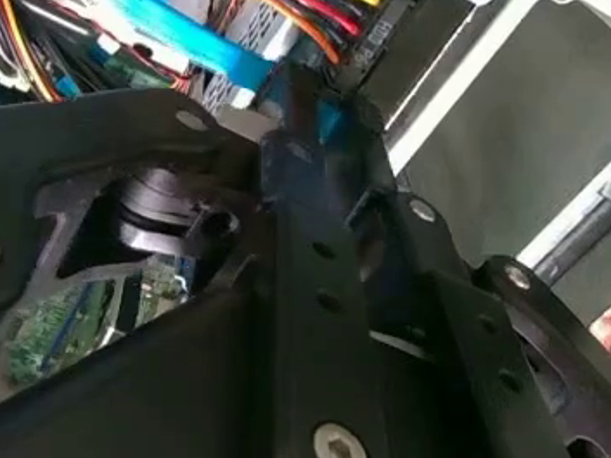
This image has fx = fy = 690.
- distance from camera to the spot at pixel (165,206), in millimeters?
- 105 mm from the camera.
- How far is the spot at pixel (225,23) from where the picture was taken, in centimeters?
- 22.7 cm or so.
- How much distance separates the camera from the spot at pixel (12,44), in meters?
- The spot at pixel (12,44) sits about 0.230 m away.
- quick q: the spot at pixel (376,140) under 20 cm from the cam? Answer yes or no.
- yes
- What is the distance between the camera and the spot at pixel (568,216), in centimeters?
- Estimated at 17.0 cm.
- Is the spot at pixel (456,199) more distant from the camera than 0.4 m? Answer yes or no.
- no
